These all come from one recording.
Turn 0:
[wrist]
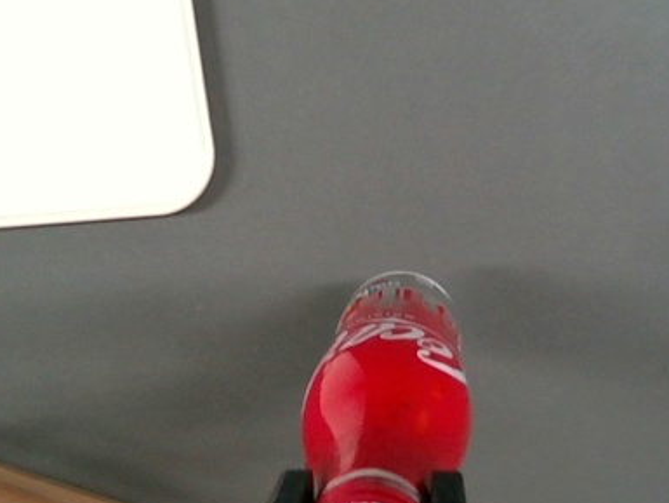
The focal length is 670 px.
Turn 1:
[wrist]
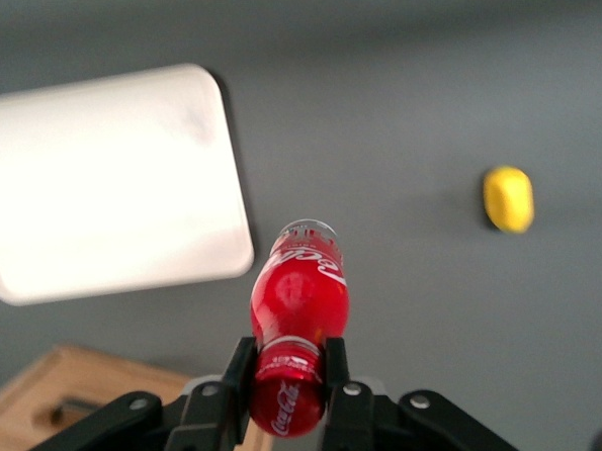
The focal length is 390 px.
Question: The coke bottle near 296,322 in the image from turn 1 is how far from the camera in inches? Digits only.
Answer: 6.5

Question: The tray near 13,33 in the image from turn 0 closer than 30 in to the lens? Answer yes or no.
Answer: Yes

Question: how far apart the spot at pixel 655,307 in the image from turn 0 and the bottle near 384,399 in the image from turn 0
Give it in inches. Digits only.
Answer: 10.4

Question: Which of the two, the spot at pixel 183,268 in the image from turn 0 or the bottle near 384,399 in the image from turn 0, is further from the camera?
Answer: spot at pixel 183,268 in the image from turn 0

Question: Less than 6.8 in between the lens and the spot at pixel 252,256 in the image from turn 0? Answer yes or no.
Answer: No

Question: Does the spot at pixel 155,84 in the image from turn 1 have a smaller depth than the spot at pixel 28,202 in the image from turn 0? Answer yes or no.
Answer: No

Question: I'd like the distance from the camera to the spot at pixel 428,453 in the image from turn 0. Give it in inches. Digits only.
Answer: 6.5

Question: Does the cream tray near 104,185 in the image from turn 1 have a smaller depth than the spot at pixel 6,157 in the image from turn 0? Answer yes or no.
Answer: No

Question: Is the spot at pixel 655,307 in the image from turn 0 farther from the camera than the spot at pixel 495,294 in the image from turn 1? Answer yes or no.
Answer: No

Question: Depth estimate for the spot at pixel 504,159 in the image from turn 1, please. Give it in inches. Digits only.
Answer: 19.1

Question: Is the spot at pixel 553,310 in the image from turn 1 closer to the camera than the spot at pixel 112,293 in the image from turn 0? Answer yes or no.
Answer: No

